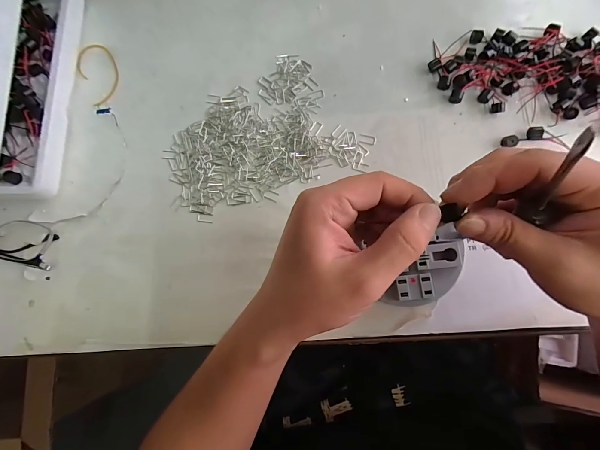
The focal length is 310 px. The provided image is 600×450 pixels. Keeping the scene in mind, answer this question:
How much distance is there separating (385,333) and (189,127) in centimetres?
27.9

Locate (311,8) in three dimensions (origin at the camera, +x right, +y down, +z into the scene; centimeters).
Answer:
(1.2, -23.9, 34.5)

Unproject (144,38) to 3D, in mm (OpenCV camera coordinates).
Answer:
(-177, -212, 356)

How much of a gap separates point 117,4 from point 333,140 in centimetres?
30.0

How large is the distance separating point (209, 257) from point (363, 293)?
187 mm

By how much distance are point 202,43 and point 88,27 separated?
5.11 inches

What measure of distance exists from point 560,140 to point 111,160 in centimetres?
43.9

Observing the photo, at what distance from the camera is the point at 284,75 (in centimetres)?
33.2

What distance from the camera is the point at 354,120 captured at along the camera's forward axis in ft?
1.049

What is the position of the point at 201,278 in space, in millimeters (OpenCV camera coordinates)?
(-96, 52, 305)

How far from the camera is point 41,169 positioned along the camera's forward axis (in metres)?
0.299

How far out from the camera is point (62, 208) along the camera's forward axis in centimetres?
31.1

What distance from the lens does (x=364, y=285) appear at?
0.168m

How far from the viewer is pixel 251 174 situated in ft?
1.032

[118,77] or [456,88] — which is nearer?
[456,88]

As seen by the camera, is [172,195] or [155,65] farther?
[155,65]

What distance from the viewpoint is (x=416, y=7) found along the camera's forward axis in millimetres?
336

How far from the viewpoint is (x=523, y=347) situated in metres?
0.628

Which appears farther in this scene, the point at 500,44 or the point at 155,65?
the point at 155,65

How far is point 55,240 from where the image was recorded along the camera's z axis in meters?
0.305

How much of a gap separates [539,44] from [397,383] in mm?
387
